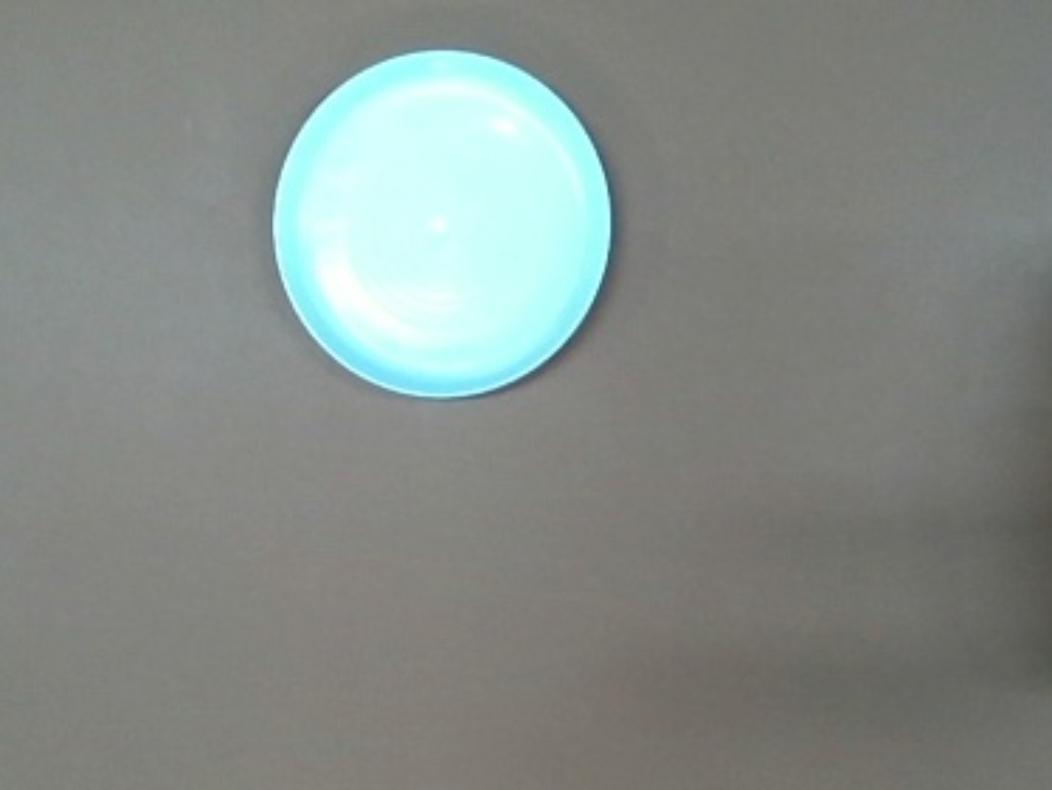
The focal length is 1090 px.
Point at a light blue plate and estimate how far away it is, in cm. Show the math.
Pixel: (443, 192)
Edges: (441, 52), (441, 397)
Apparent size = 397 - 52 = 345 px
Real size: about 18.7 cm
Depth = focal length * real size / apparent size = 1090 * 18.7 / 345 = 59.1 cm
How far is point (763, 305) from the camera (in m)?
0.606
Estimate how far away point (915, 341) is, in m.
0.603
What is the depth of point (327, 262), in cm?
61.0
